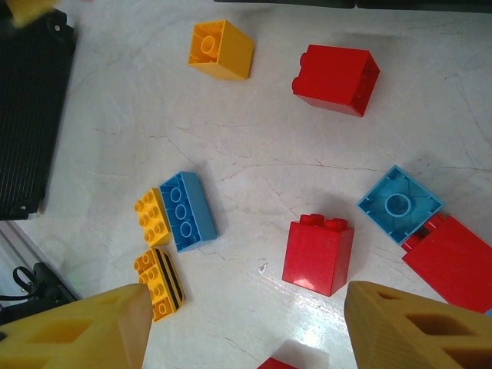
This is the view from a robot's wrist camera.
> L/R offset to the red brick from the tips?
Right: 0.042 metres.
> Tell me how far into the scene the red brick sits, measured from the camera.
About 0.179 metres.
